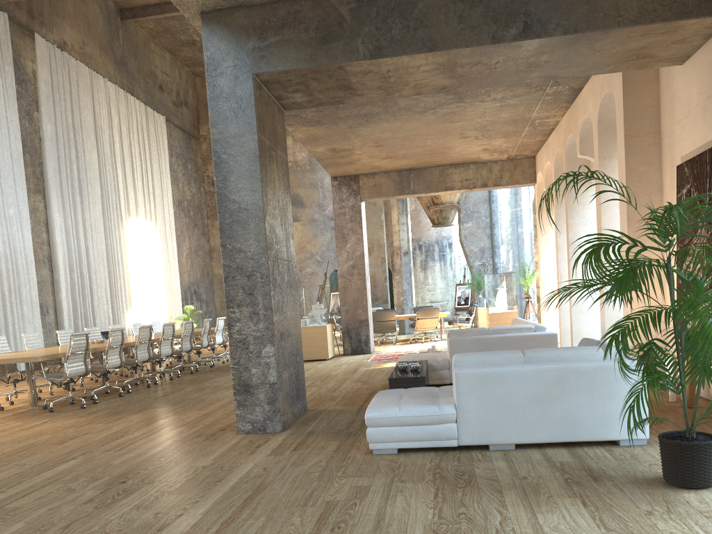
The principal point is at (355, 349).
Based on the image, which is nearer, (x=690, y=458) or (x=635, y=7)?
(x=690, y=458)

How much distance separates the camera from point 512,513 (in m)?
3.24

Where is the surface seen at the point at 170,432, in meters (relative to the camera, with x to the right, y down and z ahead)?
(-1.85, 0.83, 6.12)

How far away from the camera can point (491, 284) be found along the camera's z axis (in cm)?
5693

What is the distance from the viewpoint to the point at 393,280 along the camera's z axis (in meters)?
26.9

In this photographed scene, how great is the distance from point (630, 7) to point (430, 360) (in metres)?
4.28

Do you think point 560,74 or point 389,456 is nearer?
point 389,456

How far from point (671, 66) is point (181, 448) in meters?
6.16

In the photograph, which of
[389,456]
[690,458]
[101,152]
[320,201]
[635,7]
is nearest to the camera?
[690,458]

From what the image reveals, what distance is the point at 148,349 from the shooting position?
1033 centimetres

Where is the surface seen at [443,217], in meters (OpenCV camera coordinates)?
(3.13, -4.68, 21.72)

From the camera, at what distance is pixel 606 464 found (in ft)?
13.1

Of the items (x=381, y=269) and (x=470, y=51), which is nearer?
(x=470, y=51)

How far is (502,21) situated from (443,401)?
3.25 metres

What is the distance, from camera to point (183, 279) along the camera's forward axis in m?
24.6

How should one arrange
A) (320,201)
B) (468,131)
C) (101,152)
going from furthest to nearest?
(320,201), (101,152), (468,131)

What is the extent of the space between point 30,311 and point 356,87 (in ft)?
40.1

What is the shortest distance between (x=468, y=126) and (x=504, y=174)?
3035mm

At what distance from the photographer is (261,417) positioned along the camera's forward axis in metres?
5.75

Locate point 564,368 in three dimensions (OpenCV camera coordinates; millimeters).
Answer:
(1508, 134, 4411)

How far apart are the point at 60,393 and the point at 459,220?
43.8 feet

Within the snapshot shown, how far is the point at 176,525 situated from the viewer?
3.42 metres

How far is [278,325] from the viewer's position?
5.82 m
